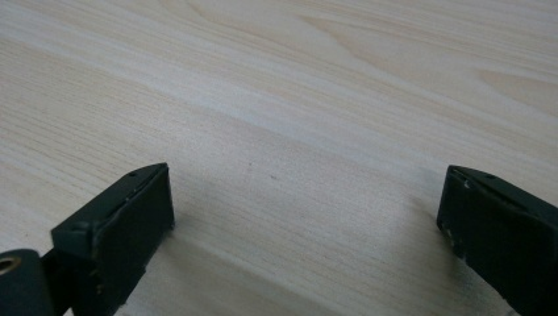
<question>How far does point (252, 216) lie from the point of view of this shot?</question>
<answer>about 4.0 in</answer>
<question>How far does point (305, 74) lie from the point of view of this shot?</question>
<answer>about 5.2 in</answer>
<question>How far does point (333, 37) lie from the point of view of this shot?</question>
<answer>about 5.6 in</answer>
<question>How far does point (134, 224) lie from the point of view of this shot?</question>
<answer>about 2.6 in</answer>
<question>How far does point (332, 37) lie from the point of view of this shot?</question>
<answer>about 5.6 in</answer>
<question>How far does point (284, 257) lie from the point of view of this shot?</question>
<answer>about 3.7 in</answer>
